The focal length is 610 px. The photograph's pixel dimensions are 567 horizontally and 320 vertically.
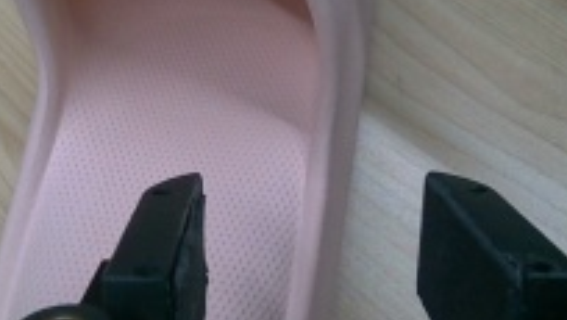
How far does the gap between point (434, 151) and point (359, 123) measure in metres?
0.026

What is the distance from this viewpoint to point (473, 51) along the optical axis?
212 millimetres

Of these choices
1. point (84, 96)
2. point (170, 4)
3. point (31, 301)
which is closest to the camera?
point (31, 301)

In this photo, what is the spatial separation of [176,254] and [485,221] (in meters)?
0.043

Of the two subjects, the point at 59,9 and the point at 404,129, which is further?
the point at 404,129

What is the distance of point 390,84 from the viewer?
206 mm

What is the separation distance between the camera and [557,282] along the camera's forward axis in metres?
0.071

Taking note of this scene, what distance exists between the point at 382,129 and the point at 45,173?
0.343ft

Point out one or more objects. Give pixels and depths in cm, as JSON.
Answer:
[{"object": "footbed", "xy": [257, 240], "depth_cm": 15.3}]

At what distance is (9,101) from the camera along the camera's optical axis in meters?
0.203

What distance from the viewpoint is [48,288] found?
14.6cm

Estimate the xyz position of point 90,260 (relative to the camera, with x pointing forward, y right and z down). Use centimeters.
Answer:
(14.9, -4.8, 2.5)

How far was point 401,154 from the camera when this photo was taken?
0.195 m

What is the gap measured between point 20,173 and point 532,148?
0.155 m

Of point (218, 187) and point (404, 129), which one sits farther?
point (404, 129)

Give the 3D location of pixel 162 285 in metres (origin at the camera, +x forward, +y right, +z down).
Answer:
(0.072, -0.015, 0.015)

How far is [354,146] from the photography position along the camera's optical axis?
195mm

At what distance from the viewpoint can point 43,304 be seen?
14.4cm
